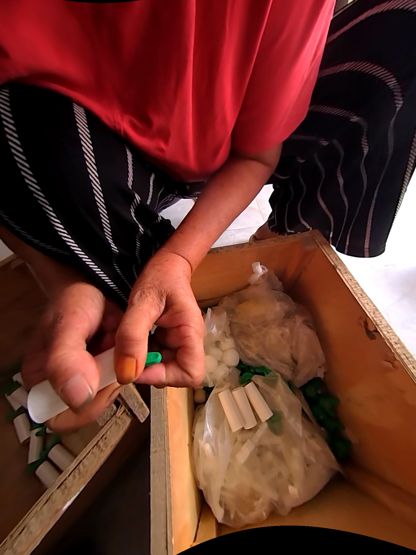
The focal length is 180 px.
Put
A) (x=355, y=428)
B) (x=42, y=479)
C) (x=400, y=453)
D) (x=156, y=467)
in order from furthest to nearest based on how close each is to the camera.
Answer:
1. (x=42, y=479)
2. (x=355, y=428)
3. (x=400, y=453)
4. (x=156, y=467)

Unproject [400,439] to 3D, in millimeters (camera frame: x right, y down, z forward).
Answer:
(244, 206, 229)

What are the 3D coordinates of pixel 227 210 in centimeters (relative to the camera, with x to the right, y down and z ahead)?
(2.3, -8.2, 22.1)

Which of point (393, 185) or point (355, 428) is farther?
point (355, 428)

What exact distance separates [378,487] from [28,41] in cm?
57.9

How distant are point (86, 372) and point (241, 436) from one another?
0.306m

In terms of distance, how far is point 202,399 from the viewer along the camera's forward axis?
38.9 centimetres

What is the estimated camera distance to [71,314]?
130mm

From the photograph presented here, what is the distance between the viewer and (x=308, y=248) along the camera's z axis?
31.5 cm

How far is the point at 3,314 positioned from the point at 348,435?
0.717 m

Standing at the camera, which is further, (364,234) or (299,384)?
(299,384)

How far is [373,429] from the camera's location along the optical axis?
0.265 m

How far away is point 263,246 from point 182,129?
0.717 feet

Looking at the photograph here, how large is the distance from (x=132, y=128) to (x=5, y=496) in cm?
60.7

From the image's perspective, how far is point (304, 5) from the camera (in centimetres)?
12.2

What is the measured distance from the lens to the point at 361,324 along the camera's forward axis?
25.4 cm

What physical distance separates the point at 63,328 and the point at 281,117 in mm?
276

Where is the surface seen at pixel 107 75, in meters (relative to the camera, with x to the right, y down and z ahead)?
(-0.072, -0.144, 0.128)

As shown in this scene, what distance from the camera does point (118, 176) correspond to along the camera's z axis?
140 millimetres

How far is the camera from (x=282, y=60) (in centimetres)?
14.5

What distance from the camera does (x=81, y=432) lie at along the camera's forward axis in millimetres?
406

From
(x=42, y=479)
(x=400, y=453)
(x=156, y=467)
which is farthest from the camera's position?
(x=42, y=479)

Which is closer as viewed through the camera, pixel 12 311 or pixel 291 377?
pixel 291 377
